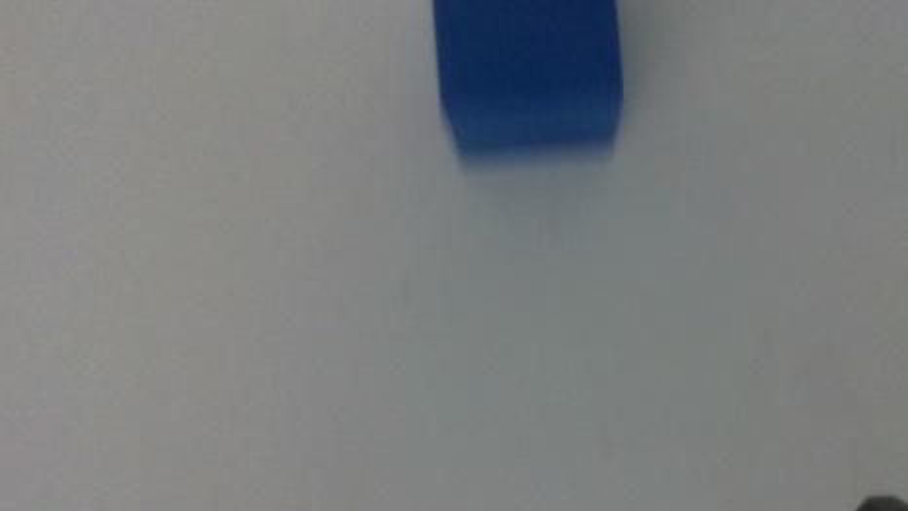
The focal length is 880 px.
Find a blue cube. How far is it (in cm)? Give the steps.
Location: (529, 51)
Edge pixels: (440, 79), (619, 65)
Size in the image = sqrt((619 - 440)^2 + (79 - 65)^2) = 180 px
Real size: about 4.9 cm
Depth = focal length * real size / size in the image = 880 * 4.9 / 180 = 24.0 cm
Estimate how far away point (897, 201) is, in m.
0.290
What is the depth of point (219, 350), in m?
0.289
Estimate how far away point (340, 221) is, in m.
0.292
